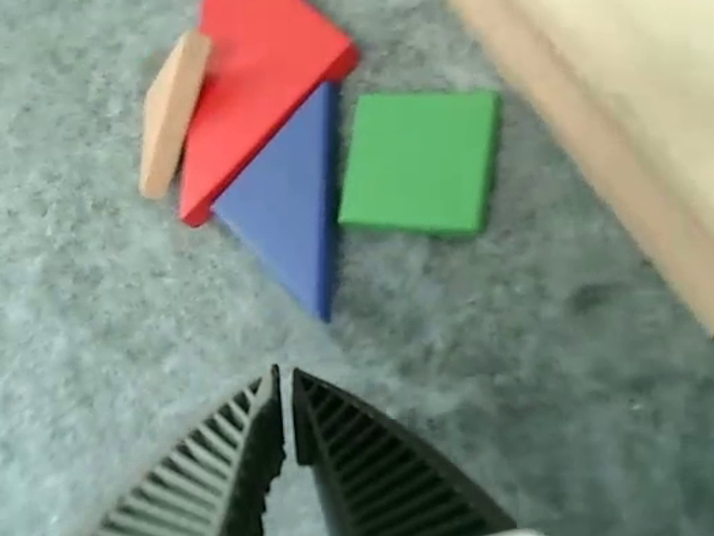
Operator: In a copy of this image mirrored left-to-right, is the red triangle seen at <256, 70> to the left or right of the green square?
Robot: right
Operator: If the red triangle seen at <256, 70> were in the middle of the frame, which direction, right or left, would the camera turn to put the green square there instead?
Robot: right
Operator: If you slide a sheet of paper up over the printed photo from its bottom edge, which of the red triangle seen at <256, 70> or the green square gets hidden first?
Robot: the green square
